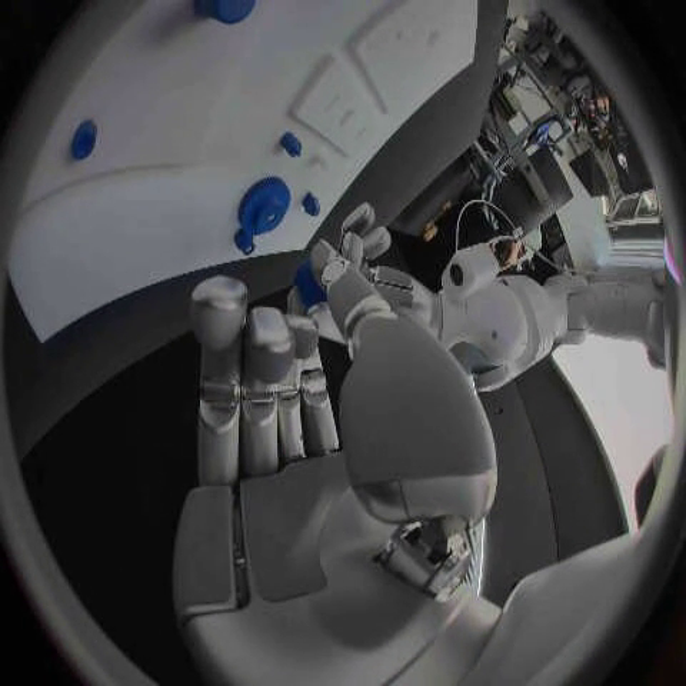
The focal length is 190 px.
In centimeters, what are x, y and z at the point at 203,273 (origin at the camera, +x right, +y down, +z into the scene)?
(-16.7, -7.0, 20.2)

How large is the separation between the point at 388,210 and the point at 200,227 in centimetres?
49.9

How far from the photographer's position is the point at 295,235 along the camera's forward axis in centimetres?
28.6

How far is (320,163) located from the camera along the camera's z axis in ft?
0.61

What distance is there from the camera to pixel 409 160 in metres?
0.31

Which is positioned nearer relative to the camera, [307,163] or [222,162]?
[222,162]

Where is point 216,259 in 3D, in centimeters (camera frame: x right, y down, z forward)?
(-14.3, -8.0, 19.6)

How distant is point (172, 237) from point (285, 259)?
0.763 ft

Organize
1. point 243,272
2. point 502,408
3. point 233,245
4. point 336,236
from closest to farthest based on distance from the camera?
point 233,245
point 243,272
point 336,236
point 502,408

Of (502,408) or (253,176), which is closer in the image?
(253,176)

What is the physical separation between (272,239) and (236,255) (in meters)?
0.06

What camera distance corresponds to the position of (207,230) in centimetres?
15.3

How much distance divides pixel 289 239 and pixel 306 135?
0.15 meters

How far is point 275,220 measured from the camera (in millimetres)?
191

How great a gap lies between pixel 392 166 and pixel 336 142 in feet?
0.63

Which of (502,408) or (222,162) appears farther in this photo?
(502,408)

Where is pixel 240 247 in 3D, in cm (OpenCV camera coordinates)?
(-10.8, -8.6, 19.1)

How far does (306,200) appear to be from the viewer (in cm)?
22.0

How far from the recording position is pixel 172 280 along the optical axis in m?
0.17

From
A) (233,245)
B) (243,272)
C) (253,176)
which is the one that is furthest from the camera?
(243,272)

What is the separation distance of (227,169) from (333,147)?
0.395 feet

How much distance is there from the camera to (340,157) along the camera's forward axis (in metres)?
0.20

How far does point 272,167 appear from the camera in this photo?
0.491 feet
